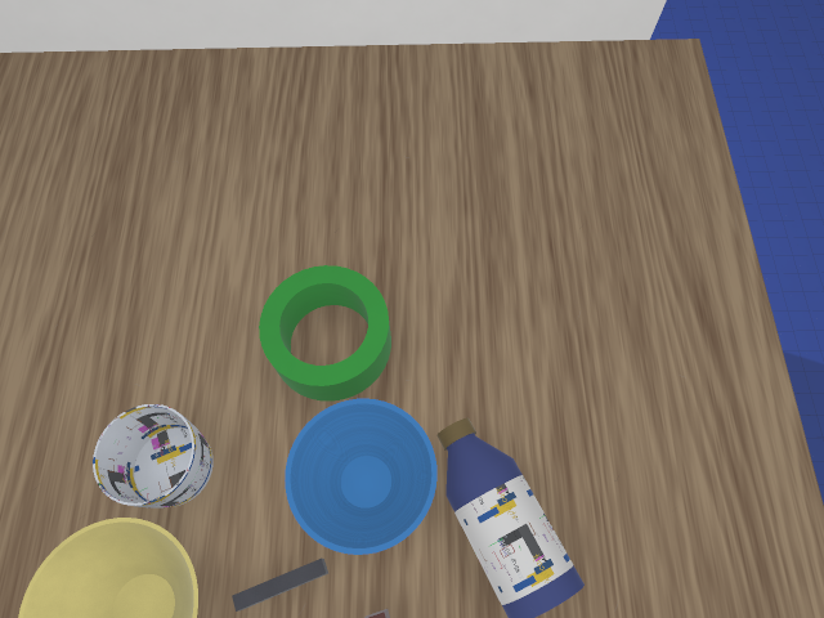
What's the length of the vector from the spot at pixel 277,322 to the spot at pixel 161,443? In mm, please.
about 145 millimeters
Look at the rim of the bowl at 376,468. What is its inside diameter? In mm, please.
about 109 millimeters
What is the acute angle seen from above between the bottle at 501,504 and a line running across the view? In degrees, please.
about 63 degrees
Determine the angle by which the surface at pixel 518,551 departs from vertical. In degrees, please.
about 80 degrees
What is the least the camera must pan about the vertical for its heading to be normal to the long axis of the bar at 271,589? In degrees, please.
about 22 degrees
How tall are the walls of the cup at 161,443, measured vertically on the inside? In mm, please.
about 59 millimeters
